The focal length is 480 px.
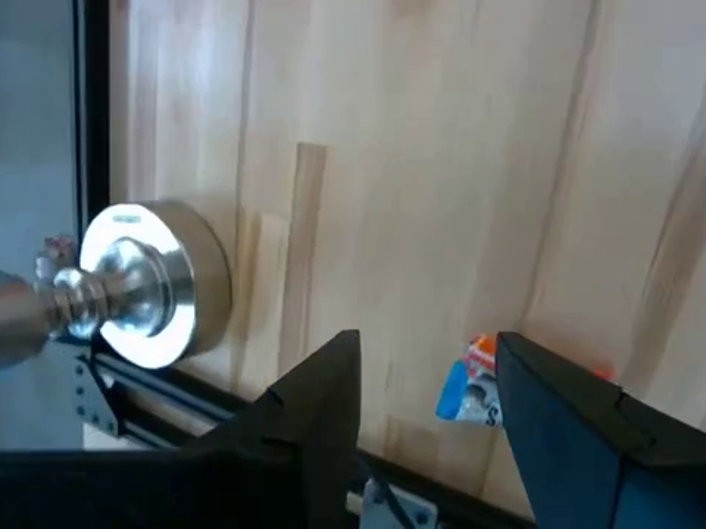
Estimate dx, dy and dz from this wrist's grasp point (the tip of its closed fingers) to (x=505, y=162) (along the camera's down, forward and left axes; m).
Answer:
(-0.076, 0.147, -0.065)

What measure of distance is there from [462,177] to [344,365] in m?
0.205

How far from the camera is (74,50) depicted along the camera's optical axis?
377 millimetres

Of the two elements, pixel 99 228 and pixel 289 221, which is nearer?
pixel 289 221

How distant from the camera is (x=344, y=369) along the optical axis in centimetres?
8.4

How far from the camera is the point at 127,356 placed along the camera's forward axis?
38.5 centimetres

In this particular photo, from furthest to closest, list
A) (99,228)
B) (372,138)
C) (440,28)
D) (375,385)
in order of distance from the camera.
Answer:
(99,228) > (375,385) > (372,138) > (440,28)

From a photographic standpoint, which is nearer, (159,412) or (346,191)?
(346,191)

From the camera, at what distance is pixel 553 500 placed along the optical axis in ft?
0.246

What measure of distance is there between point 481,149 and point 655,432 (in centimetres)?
22.0

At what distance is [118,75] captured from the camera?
386 millimetres

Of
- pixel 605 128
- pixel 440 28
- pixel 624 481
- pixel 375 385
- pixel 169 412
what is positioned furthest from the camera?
pixel 169 412

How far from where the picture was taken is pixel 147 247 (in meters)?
0.350

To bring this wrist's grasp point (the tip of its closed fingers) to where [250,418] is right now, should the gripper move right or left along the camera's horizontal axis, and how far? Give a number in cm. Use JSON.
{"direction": "left", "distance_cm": 3.2}

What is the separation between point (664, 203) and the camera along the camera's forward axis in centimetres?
22.1

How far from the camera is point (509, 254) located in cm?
26.2

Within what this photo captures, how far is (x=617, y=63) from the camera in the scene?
222mm

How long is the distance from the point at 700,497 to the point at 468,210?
234 millimetres

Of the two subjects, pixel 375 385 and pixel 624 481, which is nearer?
pixel 624 481

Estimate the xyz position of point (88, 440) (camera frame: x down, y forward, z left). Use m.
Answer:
(0.175, 0.487, 0.261)

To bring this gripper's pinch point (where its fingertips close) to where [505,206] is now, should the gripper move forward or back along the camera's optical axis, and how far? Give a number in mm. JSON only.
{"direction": "forward", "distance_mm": 151}

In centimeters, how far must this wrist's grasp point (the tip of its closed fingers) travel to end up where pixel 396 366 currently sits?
20.8

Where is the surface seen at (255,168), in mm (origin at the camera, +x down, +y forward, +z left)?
(-67, 337, 67)

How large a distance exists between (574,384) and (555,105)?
203 millimetres

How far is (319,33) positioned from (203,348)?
0.805 feet

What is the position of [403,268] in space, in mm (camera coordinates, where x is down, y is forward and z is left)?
(2, 296, -32)

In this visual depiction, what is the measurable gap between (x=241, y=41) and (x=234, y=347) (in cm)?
22.1
